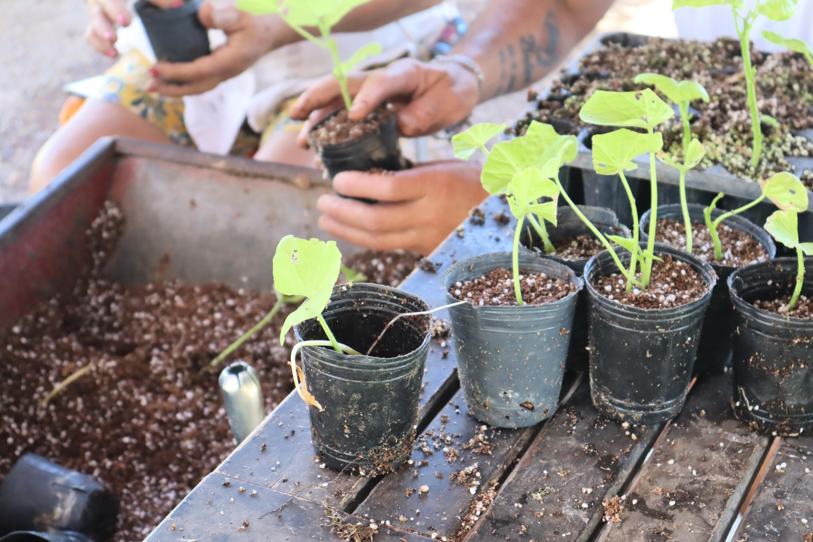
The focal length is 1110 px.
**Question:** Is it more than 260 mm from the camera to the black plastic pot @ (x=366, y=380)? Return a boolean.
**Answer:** True

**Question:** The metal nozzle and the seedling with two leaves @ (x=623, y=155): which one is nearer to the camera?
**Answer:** The seedling with two leaves.

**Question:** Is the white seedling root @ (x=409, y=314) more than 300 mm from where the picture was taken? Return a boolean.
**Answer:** True

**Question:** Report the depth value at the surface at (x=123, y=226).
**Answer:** 1281 mm.

